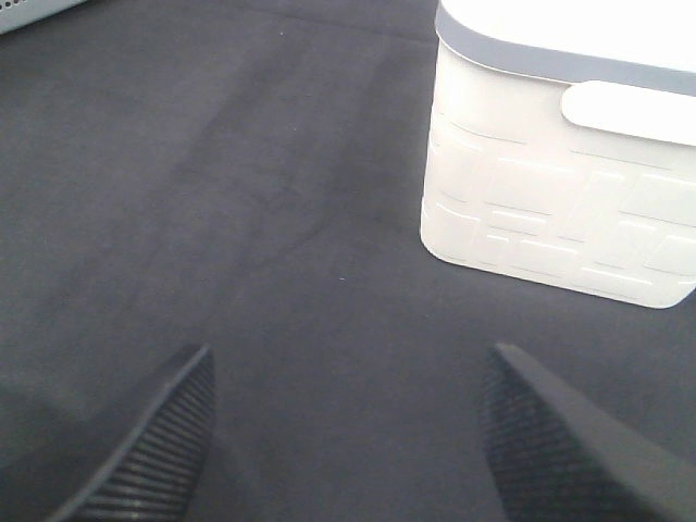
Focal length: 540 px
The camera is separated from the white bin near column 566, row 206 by 0.37 m.
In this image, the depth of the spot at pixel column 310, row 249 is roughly 0.45 m.
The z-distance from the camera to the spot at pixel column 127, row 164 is 0.50 m.
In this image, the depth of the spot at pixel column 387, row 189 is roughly 0.50 m.
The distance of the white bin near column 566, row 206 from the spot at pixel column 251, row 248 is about 0.24 m.
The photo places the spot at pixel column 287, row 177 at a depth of 0.50 m.
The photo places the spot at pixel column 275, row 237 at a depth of 0.46 m.
